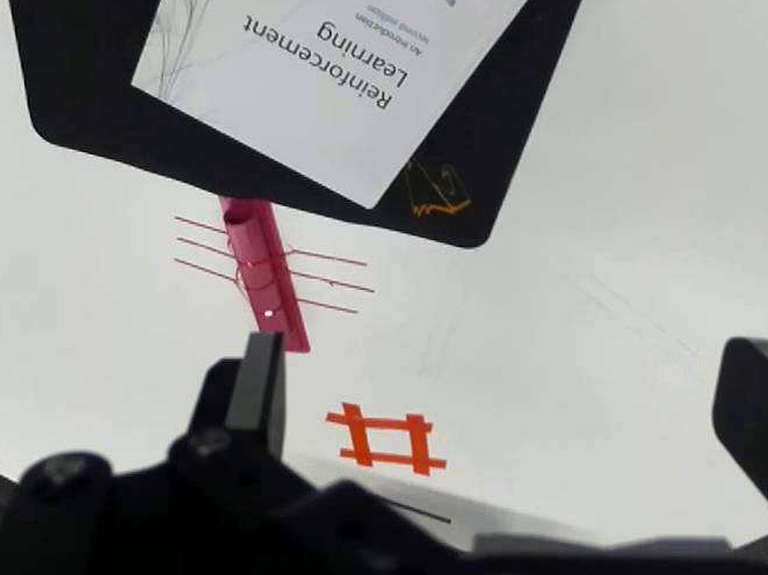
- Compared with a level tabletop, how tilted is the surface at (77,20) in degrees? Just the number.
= 1
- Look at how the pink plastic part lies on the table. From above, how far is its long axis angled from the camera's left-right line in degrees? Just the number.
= 80
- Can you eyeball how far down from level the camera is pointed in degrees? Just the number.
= 42
